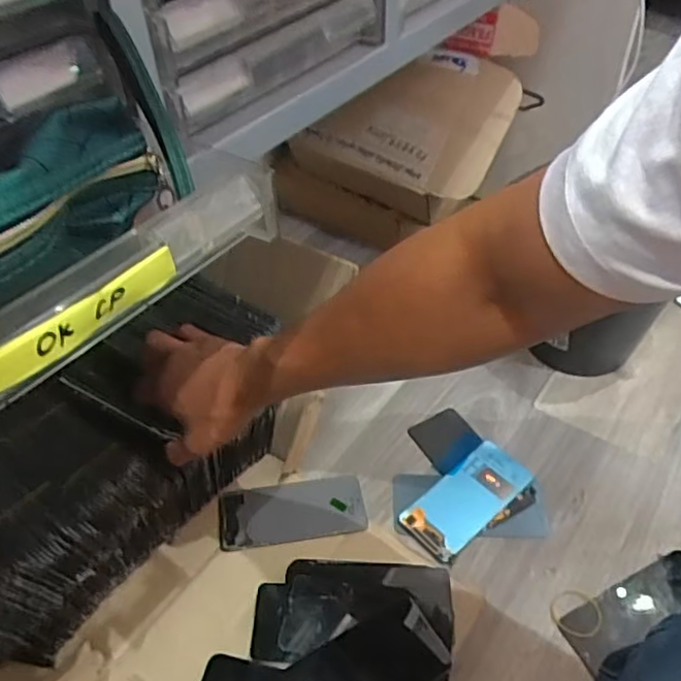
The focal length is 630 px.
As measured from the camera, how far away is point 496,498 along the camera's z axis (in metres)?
0.694

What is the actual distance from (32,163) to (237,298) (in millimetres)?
443

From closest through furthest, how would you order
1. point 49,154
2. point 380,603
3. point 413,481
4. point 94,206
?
1. point 49,154
2. point 94,206
3. point 380,603
4. point 413,481

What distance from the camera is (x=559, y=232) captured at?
0.904 feet

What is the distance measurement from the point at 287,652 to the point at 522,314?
1.328 ft

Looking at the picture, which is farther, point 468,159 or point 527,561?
point 468,159

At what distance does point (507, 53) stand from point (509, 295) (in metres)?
0.644

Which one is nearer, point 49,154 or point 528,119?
point 49,154

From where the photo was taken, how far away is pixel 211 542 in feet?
2.129

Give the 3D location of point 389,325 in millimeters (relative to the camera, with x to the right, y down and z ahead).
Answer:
(31, -9, 394)

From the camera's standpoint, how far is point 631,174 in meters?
0.241

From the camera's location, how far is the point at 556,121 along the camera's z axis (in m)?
0.945

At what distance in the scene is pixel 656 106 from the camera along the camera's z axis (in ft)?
0.765

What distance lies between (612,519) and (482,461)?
0.147 m

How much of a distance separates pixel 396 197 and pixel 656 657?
71.2 centimetres

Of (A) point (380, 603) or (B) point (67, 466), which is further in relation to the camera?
(A) point (380, 603)

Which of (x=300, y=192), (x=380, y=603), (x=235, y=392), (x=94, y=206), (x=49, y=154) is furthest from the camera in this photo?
(x=300, y=192)

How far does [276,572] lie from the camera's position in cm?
62.4

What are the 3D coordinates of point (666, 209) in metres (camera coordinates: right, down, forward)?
(0.120, -0.048, 0.231)

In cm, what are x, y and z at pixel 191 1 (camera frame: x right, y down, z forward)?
(-9.1, -20.8, 38.4)

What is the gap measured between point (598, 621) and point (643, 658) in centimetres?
29.3

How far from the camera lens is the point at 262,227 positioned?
0.351 meters

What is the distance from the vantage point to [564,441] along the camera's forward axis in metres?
0.749
